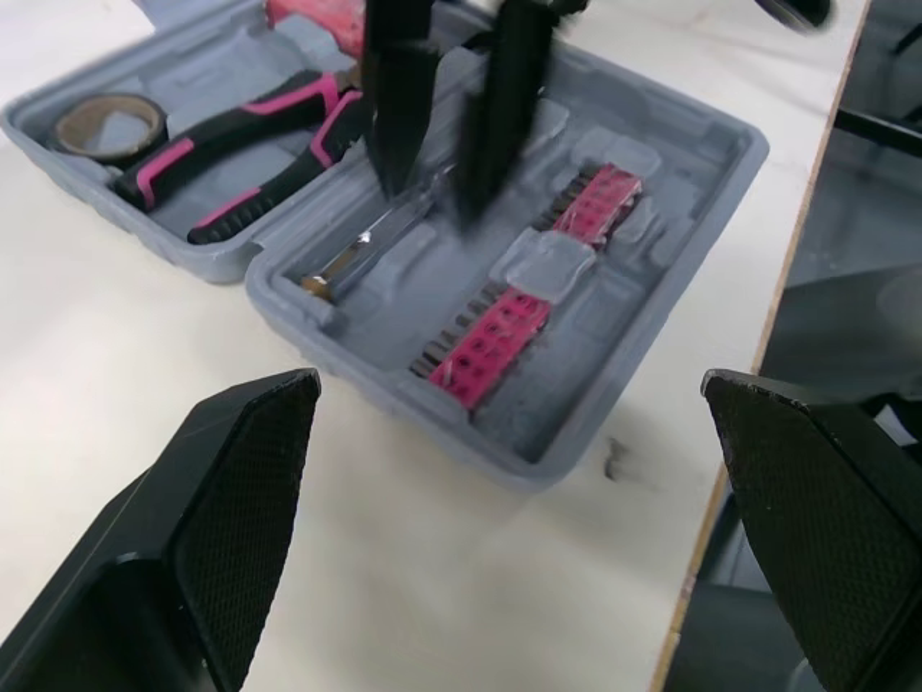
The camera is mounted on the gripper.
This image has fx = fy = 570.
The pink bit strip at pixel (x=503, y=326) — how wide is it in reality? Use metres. 0.017
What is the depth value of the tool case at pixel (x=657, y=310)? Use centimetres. 19.1
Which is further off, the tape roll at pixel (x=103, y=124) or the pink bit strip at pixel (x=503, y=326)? tape roll
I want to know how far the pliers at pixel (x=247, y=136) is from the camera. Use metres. 0.228
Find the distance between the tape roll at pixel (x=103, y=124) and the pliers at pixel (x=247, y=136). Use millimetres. 58
